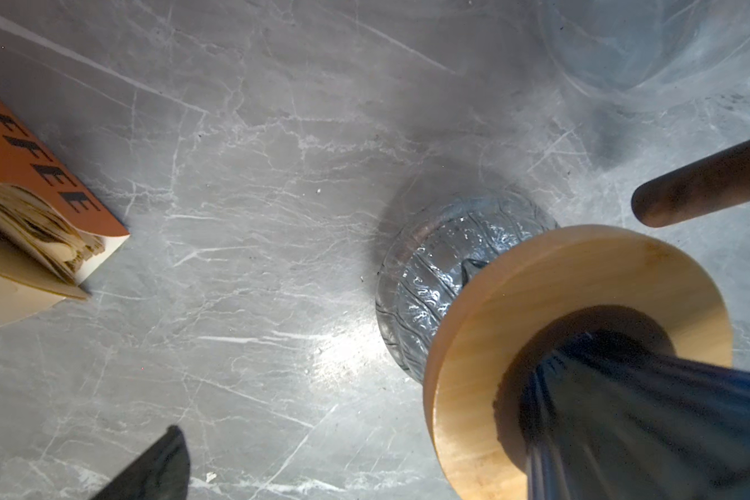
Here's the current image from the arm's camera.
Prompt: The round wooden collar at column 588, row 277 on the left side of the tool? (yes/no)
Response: No

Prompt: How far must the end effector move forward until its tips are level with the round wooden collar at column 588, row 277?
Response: 2.9 centimeters

